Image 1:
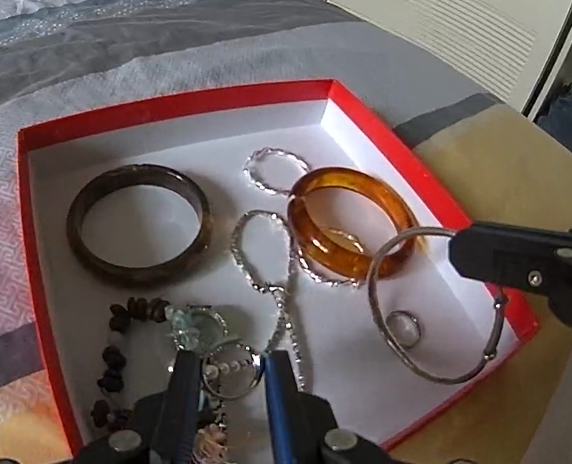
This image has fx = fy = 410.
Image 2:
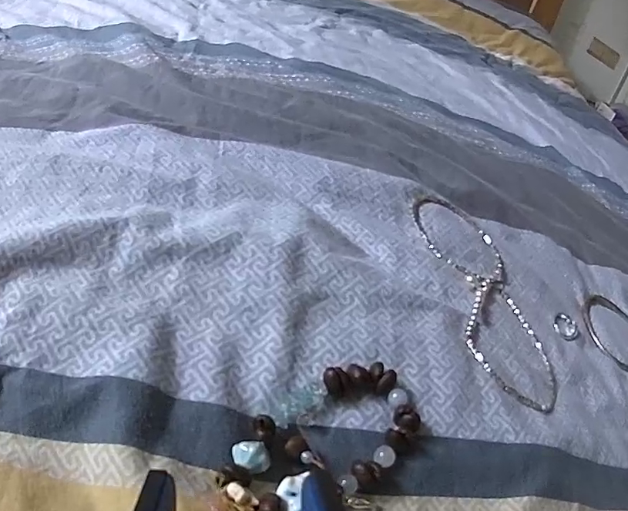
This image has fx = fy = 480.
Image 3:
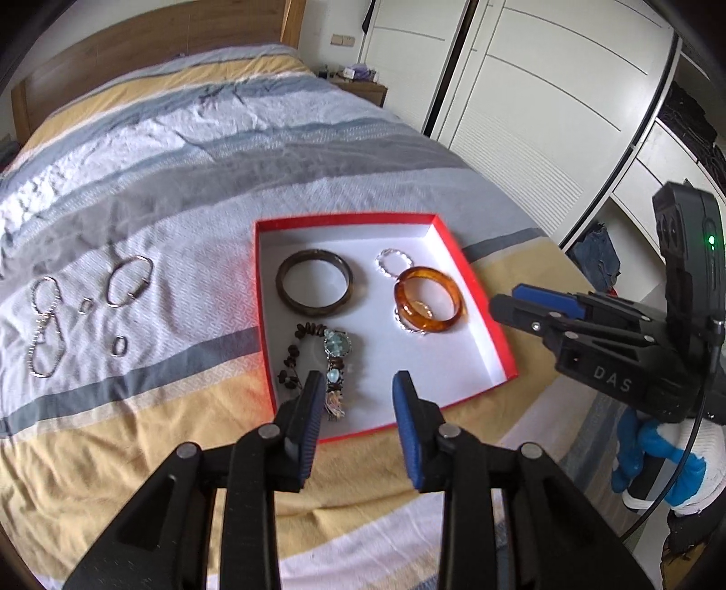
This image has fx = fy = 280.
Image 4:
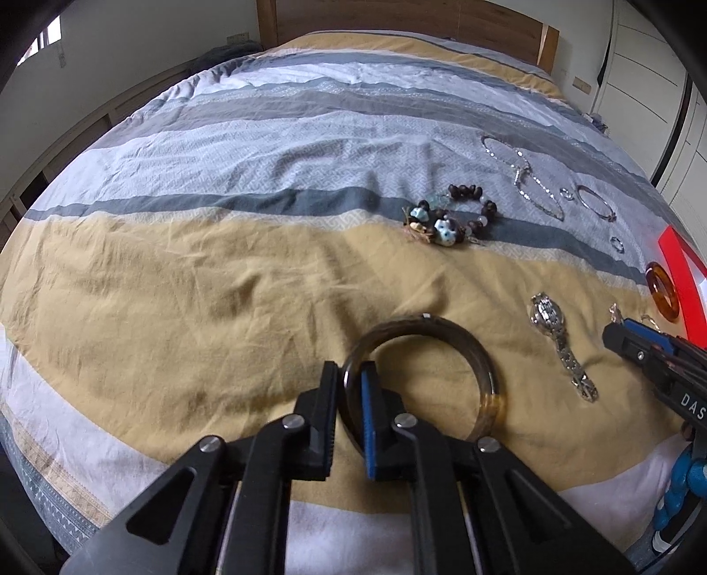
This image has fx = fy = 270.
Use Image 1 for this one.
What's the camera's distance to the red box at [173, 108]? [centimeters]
I'd say 22.3cm.

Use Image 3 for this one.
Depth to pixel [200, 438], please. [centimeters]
I'd say 16.9cm.

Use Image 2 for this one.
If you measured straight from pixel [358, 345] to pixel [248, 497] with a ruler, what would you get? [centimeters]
It comes to 8.2cm.

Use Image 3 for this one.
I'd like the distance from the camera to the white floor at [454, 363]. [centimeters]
The camera is 25.1cm from the white floor at [454, 363].

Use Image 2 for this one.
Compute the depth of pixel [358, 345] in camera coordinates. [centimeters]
Looks like 19.0cm.

